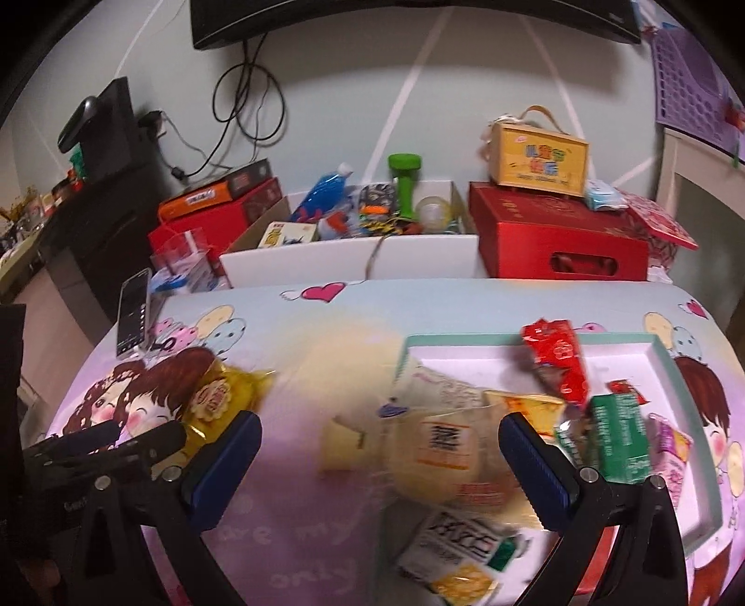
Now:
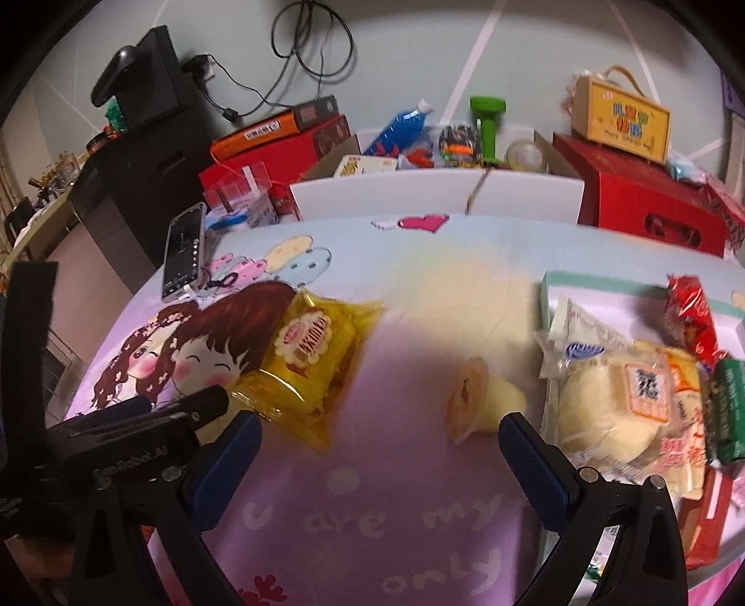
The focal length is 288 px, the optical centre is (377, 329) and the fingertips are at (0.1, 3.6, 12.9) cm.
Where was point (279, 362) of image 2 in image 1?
[193, 417]
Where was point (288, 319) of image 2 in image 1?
[203, 384]
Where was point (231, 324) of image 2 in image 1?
[169, 383]
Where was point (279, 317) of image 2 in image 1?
[204, 379]
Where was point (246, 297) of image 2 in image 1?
[181, 360]
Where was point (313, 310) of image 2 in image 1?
[219, 378]
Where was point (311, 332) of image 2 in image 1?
[215, 395]
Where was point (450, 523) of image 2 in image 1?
[317, 538]
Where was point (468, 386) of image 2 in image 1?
[323, 436]
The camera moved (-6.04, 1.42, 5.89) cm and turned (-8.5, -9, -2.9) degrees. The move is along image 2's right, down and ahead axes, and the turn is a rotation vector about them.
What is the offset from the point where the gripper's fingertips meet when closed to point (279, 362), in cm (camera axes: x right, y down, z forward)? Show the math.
Same point in image 1: (193, 417)
Lens distortion: too large to triangulate
Depth ~ 15.5 cm
Right of the camera ~ -5.5 cm
Down from the camera ~ 1.9 cm
From the fingertips = (right, down, depth) - fingertips = (-5.5, 1.9, 15.5) - (0.1, 3.6, 12.9) = (-5.6, -1.7, 2.6) cm
Between the fingers? no
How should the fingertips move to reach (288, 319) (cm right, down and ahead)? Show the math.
Same point in image 1: (203, 384)
Lens distortion: too large to triangulate
Depth ~ 18.2 cm
Right of the camera ~ -5.8 cm
Down from the camera ~ -0.7 cm
From the fingertips = (right, down, depth) - fingertips = (-5.8, -0.7, 18.2) - (0.1, 3.6, 12.9) = (-5.9, -4.3, 5.3) cm
Between the fingers? no
